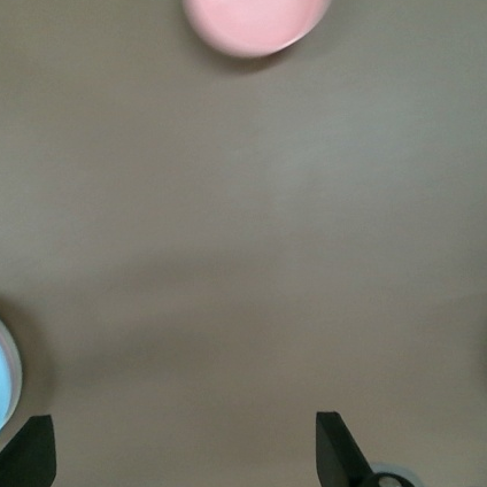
How much left-right adjustment before the fingers are lined up with the pink plate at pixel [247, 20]?

right by 4.8 cm

In the image seen by the wrist camera, must the arm shift upward or downward to aim at the pink plate?

up

How far from the camera would you say the pink plate is?

47.0 cm

